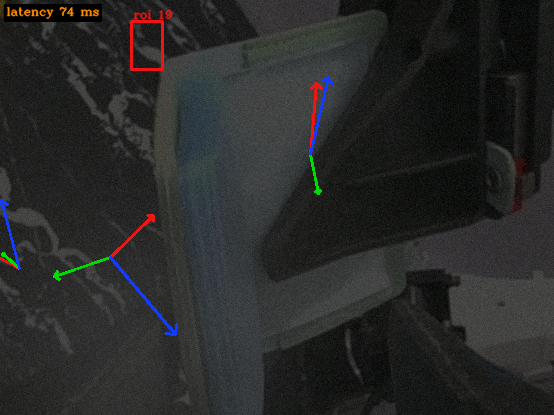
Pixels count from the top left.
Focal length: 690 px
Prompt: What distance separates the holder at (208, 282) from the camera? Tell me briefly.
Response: Close to 0.13 metres.

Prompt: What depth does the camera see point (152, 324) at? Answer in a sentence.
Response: I'd estimate 0.12 metres.

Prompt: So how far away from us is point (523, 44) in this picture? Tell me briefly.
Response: About 0.22 metres from the camera.

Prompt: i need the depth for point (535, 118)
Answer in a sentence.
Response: It's 0.23 metres away.

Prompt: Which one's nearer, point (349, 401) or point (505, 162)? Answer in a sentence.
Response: That would be point (505, 162).

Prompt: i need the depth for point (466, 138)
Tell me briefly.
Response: Close to 0.23 metres.

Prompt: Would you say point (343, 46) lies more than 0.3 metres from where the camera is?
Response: Nope.

